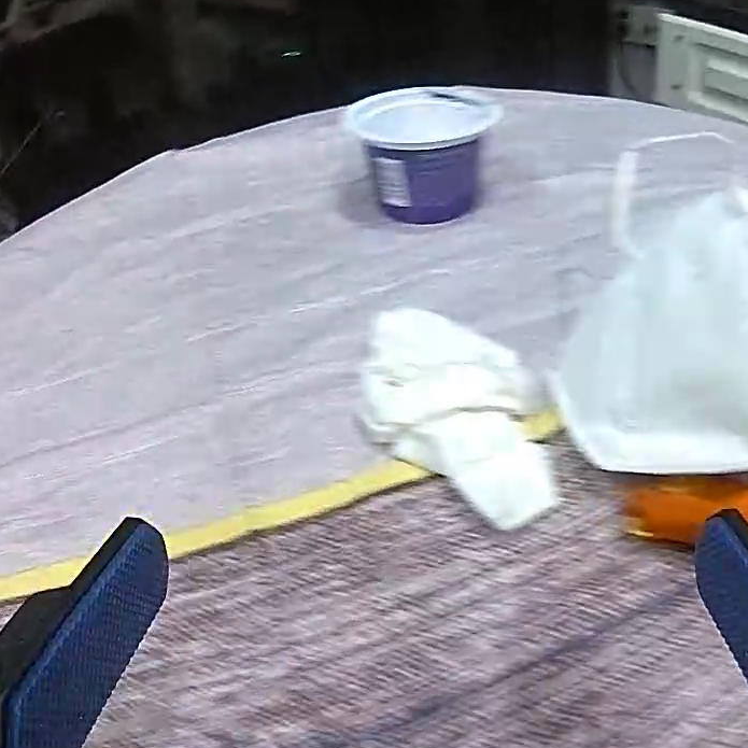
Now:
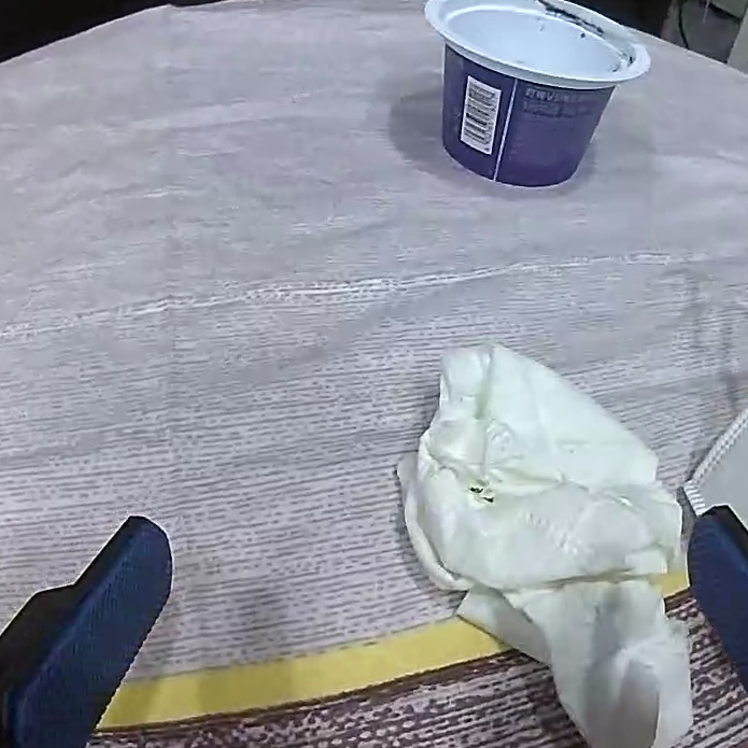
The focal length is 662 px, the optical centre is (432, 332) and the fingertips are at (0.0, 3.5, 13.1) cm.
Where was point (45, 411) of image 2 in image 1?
[134, 402]
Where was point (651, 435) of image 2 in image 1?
[521, 346]
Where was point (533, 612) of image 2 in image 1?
[436, 444]
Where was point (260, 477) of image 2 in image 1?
[272, 408]
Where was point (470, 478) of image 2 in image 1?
[386, 374]
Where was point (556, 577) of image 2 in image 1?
[437, 413]
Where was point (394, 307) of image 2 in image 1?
[349, 309]
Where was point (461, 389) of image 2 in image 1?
[380, 332]
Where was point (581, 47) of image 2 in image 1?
[457, 117]
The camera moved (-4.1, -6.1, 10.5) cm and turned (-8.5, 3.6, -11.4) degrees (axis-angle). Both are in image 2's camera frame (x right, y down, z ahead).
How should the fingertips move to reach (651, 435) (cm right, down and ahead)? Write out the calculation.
Match in image 1: (521, 346)
Lens distortion: small
With the camera's turn undone = (521, 346) rotated by (8.5, -3.6, 11.4) degrees = (485, 261)
Disparity in y = 261 - 435 = -174 px
Pixels from centre = 261 - 332 = -71 px
Depth = (focal length * move down - pixels from centre * move ahead) / disparity = (662 * (-6.1) - (-71) * 10.5) / (-174) = (-4038.2 - (-745.5)) / (-174) = -3292.7 / (-174) = 18.9 cm
Right of the camera ~ 6.6 cm
Down from the camera ~ 3.1 cm
Offset = (right, down, depth) - fingertips = (6.6, 3.1, 18.9) - (0.0, 3.5, 13.1) = (6.6, -0.4, 5.8) cm
Between the fingers? no
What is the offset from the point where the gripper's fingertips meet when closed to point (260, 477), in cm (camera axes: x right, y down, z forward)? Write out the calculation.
Match in image 1: (272, 408)
Lens distortion: small
With the camera's turn undone = (272, 408) rotated by (8.5, -3.6, 11.4) degrees = (226, 273)
Disparity in y = 273 - 477 = -204 px
Pixels from centre = 273 - 332 = -59 px
Depth = (focal length * move down - pixels from centre * move ahead) / disparity = (662 * (-6.1) - (-59) * 10.5) / (-204) = (-4038.2 - (-619.5)) / (-204) = -3418.7 / (-204) = 16.8 cm
Right of the camera ~ -4.5 cm
Down from the camera ~ 3.8 cm
Offset = (right, down, depth) - fingertips = (-4.5, 3.8, 16.8) - (0.0, 3.5, 13.1) = (-4.5, 0.3, 3.7) cm
Between the fingers? no
